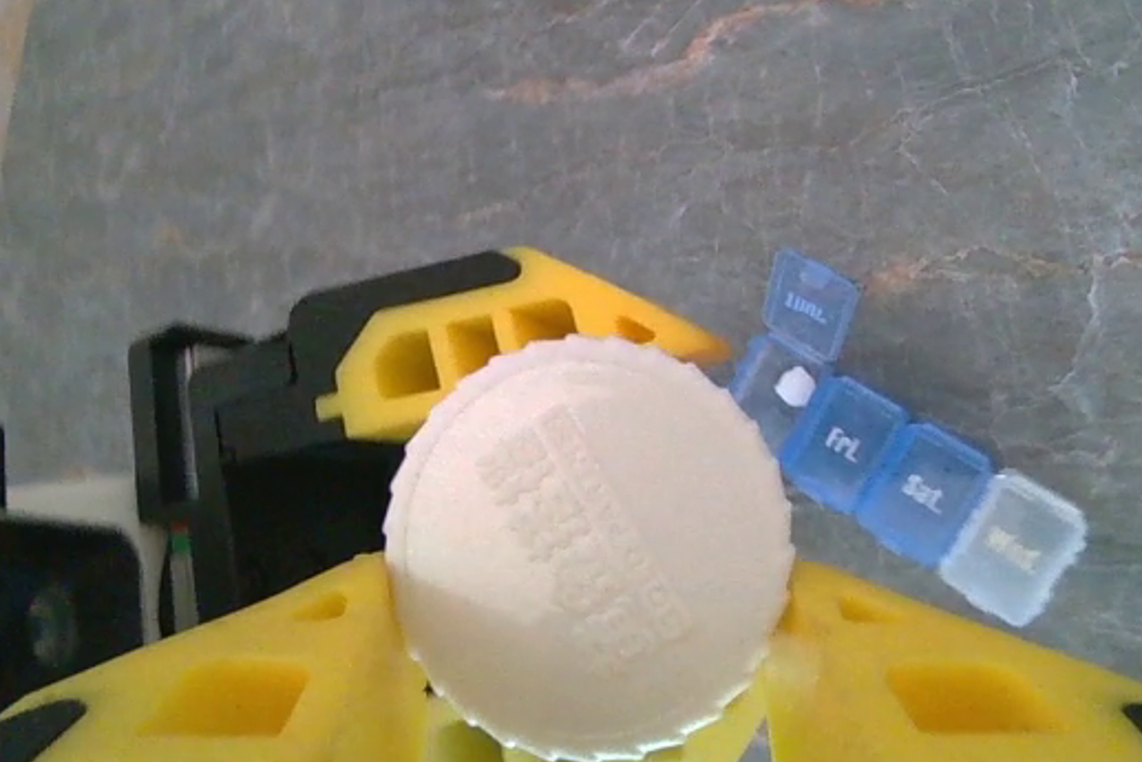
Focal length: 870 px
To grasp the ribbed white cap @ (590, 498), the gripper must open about 1.6 inches.
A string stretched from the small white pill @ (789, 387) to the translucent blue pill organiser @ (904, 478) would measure 1.9 inches.
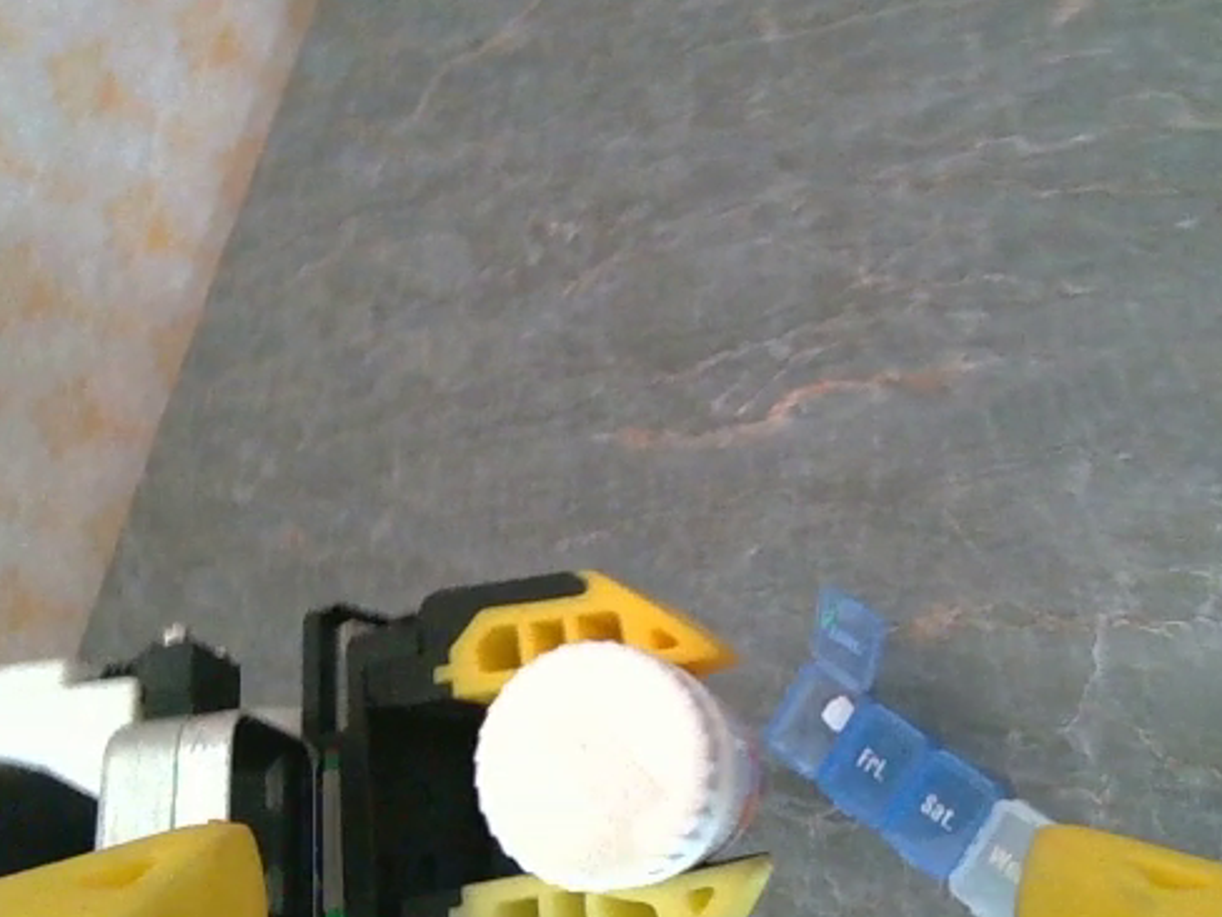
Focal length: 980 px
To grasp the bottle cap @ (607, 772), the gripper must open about 1.8 inches.
